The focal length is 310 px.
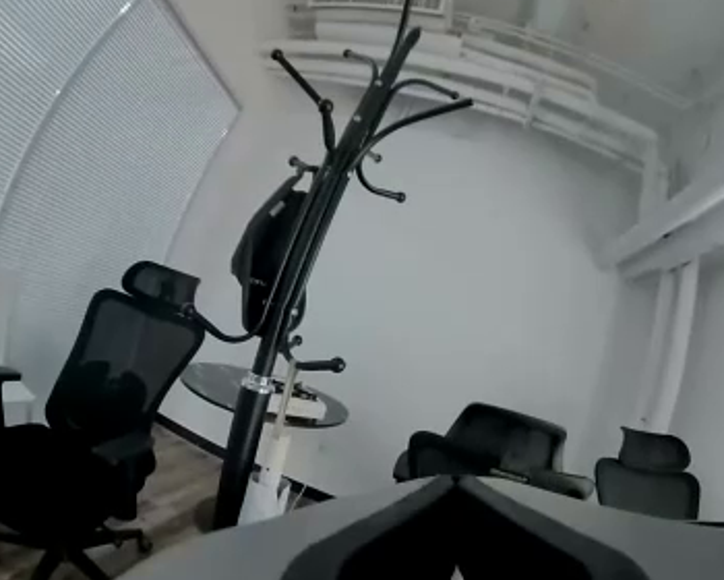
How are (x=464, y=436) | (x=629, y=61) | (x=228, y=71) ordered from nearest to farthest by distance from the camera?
(x=464, y=436)
(x=629, y=61)
(x=228, y=71)

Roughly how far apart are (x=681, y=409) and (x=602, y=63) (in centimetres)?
208.5

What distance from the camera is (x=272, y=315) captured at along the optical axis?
0.488 meters

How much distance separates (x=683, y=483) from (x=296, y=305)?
1.426 m

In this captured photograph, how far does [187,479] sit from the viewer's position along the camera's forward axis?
1.634m

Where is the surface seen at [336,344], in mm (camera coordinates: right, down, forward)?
(-163, 332, 1934)

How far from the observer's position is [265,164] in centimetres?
232.6

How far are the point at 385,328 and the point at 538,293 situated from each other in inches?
37.72

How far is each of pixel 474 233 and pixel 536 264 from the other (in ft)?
1.436

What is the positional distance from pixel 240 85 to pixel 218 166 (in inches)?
23.37

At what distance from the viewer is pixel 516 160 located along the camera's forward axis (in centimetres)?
190.7

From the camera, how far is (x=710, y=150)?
995mm

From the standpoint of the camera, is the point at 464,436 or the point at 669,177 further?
the point at 669,177

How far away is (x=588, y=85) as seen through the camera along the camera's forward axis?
1.418 m

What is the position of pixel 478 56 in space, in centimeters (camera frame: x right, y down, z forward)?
(61.8, -144.9, 160.9)

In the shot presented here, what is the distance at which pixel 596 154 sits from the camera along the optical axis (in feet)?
5.716

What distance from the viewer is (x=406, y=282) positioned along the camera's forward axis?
190.6 cm

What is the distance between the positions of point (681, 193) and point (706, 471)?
1.259m

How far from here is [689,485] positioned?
1.985ft

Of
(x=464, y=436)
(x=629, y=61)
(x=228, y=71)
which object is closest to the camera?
(x=464, y=436)

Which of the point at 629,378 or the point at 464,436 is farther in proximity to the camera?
the point at 629,378

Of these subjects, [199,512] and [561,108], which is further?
[561,108]

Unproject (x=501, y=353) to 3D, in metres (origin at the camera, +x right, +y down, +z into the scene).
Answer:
(0.795, 0.362, 1.647)
